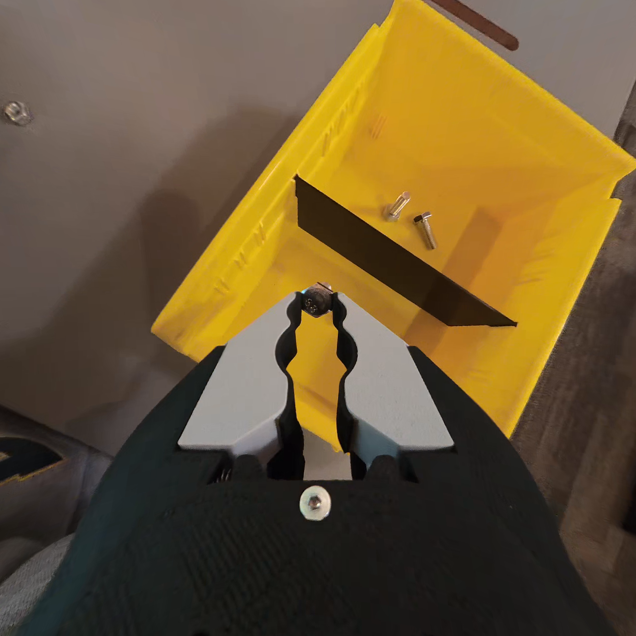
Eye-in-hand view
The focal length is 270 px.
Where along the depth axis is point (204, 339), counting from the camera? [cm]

Roughly 20.7cm from the viewpoint.

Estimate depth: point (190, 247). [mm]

Close to 255mm.

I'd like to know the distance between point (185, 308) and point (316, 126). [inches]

That's roughly 5.8in.

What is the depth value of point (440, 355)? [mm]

I'd say 257mm.

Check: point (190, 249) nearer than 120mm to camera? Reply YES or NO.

NO.

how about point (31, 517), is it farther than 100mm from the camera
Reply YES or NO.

YES.

